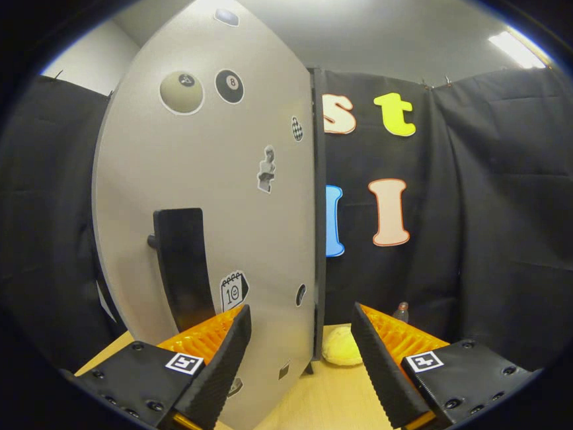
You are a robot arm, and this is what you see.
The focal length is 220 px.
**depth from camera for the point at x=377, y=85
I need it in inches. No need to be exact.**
33 inches

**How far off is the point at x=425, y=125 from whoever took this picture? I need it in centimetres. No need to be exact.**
81 centimetres

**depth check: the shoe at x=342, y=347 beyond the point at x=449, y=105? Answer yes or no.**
no

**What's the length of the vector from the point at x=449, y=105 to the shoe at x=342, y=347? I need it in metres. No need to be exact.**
1.31 metres

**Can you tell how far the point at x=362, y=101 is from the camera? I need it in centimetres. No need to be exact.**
84 centimetres

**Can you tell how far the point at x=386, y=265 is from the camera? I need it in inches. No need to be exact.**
33 inches

